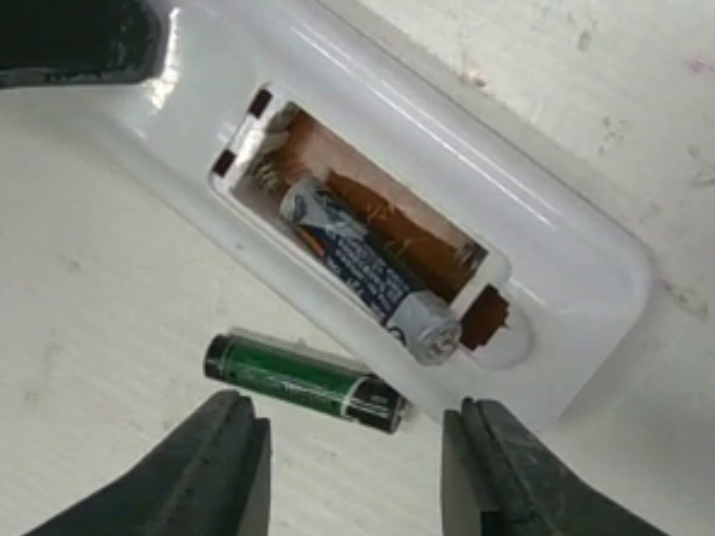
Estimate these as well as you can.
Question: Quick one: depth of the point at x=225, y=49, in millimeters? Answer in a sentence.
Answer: Along the camera's viewing axis, the point at x=225, y=49 is 199 mm out.

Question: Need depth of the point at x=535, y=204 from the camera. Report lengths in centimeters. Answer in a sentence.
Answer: From the lens, the point at x=535, y=204 is about 19.6 cm away.

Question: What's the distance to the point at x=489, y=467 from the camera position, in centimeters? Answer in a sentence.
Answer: The range from the camera to the point at x=489, y=467 is 11.0 cm.

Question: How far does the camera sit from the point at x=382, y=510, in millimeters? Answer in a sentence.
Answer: The range from the camera to the point at x=382, y=510 is 225 mm.

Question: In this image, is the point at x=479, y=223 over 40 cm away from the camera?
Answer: no

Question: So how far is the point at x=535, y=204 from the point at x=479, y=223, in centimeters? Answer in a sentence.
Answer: The point at x=535, y=204 and the point at x=479, y=223 are 1.1 cm apart.

